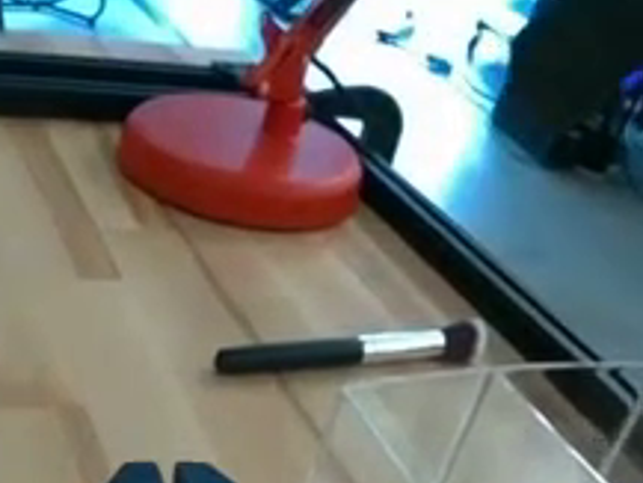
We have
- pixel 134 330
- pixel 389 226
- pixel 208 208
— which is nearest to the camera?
pixel 134 330

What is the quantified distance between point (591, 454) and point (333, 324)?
0.411 feet

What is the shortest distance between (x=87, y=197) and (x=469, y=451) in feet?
0.817

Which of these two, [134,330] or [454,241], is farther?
[454,241]

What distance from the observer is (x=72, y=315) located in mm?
422

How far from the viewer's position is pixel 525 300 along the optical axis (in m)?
0.525

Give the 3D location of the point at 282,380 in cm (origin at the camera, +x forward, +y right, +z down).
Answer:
(42.3, -1.7, 6.0)

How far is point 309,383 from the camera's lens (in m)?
0.427

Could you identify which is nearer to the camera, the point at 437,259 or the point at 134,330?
the point at 134,330

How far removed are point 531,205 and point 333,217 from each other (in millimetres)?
2701

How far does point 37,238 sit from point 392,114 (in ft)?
1.025

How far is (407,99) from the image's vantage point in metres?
3.882

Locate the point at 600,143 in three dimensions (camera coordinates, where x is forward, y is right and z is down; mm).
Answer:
(3603, 902, -315)

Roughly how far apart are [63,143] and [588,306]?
222.9cm

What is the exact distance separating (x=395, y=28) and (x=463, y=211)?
1766mm

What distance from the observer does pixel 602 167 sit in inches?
142.62

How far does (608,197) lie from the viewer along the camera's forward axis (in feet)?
11.251

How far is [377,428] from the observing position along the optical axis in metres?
0.411

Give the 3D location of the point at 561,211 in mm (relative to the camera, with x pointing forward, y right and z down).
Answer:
(3218, 704, -79)

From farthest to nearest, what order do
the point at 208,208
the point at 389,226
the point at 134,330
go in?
the point at 389,226
the point at 208,208
the point at 134,330

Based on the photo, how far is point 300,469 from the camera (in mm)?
372

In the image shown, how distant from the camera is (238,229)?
1.790 ft
